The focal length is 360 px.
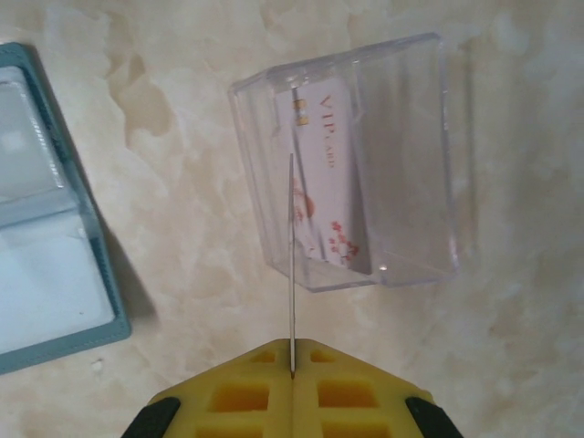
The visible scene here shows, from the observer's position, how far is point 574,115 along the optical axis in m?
0.22

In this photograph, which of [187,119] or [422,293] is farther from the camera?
[422,293]

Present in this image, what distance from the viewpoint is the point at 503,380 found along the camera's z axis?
26.3 centimetres

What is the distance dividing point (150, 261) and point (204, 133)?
0.08m

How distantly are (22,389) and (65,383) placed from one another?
0.97 inches

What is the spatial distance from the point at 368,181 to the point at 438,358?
13.9cm

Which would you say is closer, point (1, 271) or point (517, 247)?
point (1, 271)

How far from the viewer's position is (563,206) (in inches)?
9.11

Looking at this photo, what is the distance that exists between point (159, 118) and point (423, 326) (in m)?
0.21

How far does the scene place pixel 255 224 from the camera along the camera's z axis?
0.685 feet

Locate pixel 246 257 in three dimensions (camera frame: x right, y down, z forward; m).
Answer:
(-0.027, 0.021, 0.213)

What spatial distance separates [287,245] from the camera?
0.21 meters

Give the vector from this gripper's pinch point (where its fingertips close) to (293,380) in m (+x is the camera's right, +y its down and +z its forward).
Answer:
(0.000, -0.005, -0.024)

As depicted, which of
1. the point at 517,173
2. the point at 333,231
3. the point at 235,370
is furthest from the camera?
the point at 517,173

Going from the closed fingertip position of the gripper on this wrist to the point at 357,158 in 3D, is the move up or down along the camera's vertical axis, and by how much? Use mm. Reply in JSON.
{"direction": "up", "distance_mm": 63}

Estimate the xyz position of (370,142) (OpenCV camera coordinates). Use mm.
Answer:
(45, -46, 205)

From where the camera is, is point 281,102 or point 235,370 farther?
point 281,102

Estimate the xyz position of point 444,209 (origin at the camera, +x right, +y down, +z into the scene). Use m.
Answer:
(0.094, -0.008, 0.221)

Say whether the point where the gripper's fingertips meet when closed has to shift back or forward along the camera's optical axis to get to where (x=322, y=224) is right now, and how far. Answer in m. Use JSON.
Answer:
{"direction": "forward", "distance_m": 0.087}

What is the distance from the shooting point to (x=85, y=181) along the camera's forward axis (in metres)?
0.19

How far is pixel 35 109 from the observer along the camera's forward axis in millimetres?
174

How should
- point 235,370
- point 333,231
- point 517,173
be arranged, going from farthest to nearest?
point 517,173
point 333,231
point 235,370

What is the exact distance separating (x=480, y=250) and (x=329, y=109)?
148 millimetres

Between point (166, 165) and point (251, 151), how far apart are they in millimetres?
46

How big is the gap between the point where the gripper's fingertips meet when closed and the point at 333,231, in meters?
0.09

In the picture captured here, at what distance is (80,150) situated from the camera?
0.19 meters

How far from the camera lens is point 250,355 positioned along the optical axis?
8.0 cm
